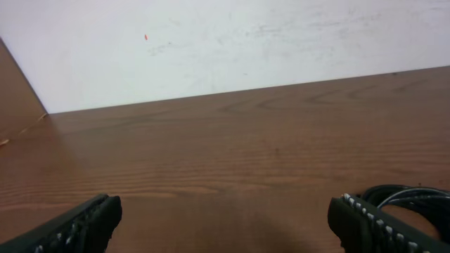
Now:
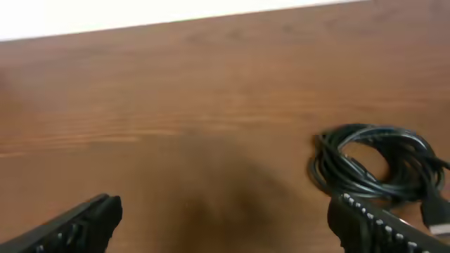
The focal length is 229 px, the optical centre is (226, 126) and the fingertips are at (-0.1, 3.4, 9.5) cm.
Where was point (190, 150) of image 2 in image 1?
[220, 207]
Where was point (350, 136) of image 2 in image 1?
[387, 197]
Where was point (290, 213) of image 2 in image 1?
out of view
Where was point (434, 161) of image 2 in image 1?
out of view
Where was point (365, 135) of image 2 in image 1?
[405, 197]
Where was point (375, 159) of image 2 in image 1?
[422, 225]
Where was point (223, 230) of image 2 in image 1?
out of view
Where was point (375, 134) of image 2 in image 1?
[415, 196]
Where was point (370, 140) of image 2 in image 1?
[411, 204]
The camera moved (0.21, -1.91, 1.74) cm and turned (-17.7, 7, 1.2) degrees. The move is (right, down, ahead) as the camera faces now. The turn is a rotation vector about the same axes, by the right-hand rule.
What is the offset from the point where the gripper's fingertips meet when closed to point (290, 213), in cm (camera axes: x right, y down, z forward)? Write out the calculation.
In image 1: out of view, so can't triangulate
Depth ≈ 23.7 cm
Right of the camera = (x − centre x) × depth / focal length = (290 − 226) × 23.7 / 229 = 6.6 cm
Down from the camera = (y − centre y) × depth / focal length = (213 − 126) × 23.7 / 229 = 9.0 cm
From the fingertips = (right, down, depth) − fingertips = (6.6, 9.0, 23.7) − (-0.1, 3.4, 9.5) = (6.7, 5.6, 14.2) cm
Would closing now pinch that exact spot? no
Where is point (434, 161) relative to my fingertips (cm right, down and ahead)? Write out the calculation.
In image 1: out of view, so can't triangulate
Depth ≈ 22.6 cm
Right of the camera ≈ 20.7 cm
Down from the camera ≈ 3.5 cm
From the fingertips = (right, down, depth) − fingertips = (20.7, 3.5, 22.6) − (-0.1, 3.4, 9.5) = (20.8, 0.1, 13.1) cm
Would closing now pinch that exact spot? no
